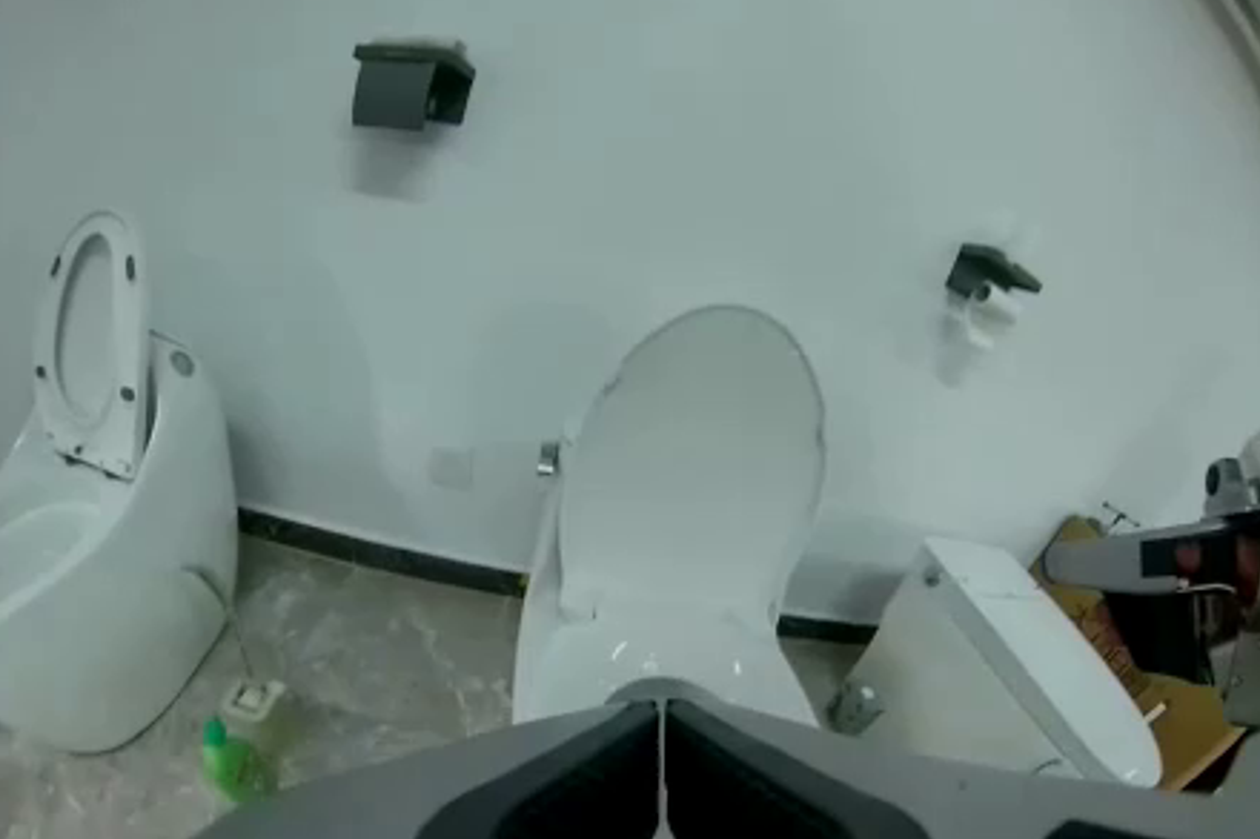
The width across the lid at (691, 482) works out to 0.34 m.
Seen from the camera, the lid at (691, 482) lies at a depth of 0.56 m.
